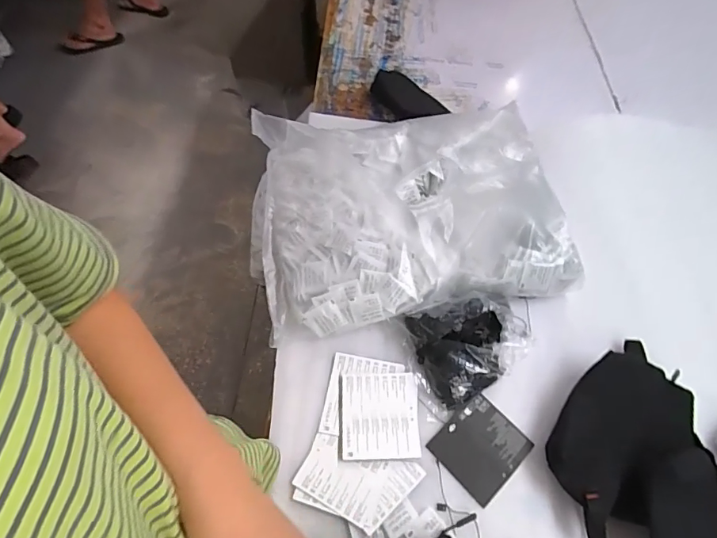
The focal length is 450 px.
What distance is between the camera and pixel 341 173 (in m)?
0.645

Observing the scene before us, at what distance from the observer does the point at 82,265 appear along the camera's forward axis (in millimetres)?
295

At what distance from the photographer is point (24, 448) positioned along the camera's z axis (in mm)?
174

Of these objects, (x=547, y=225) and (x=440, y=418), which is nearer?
(x=440, y=418)

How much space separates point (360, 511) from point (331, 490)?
0.124ft

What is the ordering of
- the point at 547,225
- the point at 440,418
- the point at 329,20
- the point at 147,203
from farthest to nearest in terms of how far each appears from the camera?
1. the point at 147,203
2. the point at 329,20
3. the point at 547,225
4. the point at 440,418

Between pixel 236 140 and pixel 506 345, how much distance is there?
1.551 m

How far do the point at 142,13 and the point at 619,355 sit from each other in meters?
2.711

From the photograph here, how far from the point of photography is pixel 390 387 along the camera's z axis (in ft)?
1.834

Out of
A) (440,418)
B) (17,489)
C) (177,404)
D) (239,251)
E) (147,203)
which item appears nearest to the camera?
(17,489)

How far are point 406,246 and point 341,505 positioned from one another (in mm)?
309

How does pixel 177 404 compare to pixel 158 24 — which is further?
pixel 158 24

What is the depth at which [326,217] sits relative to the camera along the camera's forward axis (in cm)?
61.0

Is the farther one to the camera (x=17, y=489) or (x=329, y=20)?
(x=329, y=20)

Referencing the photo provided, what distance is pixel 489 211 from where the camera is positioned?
1.855ft

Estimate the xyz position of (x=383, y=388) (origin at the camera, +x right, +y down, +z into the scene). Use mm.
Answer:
(31, 149, 559)

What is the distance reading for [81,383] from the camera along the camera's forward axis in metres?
0.216

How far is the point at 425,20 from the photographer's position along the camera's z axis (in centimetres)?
106.0

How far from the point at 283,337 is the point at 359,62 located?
0.649 meters

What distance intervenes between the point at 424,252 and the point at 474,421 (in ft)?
0.713

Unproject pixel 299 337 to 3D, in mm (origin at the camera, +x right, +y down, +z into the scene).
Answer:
(-76, 90, 588)

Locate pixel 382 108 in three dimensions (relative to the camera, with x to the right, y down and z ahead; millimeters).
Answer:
(47, -315, 865)

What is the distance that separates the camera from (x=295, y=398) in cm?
55.8
